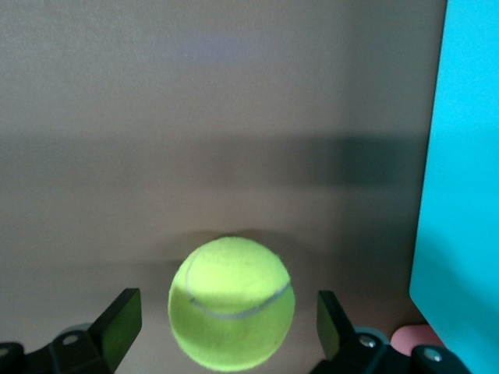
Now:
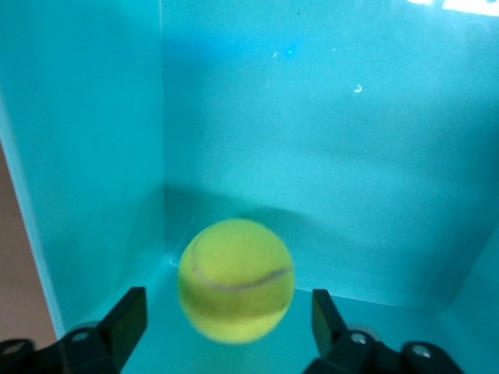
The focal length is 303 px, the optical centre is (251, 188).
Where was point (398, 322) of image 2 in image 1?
out of view
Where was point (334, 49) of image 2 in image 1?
out of view
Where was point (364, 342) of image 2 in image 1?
on the gripper
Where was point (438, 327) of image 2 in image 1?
out of view
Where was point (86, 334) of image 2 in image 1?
on the gripper
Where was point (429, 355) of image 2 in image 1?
on the gripper
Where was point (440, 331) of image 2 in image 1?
out of view
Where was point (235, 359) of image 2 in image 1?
out of view
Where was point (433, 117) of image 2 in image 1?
out of view
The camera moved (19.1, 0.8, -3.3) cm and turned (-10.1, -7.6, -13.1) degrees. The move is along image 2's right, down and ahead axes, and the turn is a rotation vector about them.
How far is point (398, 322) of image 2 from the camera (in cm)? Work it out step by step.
Same point in image 1: out of view, so can't triangulate
Estimated depth ≈ 21.5 cm
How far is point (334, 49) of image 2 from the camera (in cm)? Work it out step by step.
Same point in image 1: out of view, so can't triangulate
Estimated depth ≈ 15.7 cm
